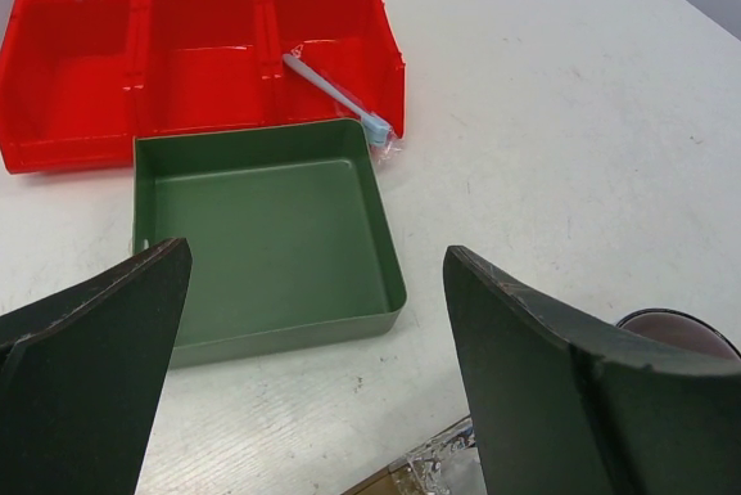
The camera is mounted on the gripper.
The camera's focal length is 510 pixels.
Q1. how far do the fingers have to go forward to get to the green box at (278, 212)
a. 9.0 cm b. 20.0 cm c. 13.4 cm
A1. b. 20.0 cm

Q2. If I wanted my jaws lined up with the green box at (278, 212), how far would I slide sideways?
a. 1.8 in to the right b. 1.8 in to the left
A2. b. 1.8 in to the left

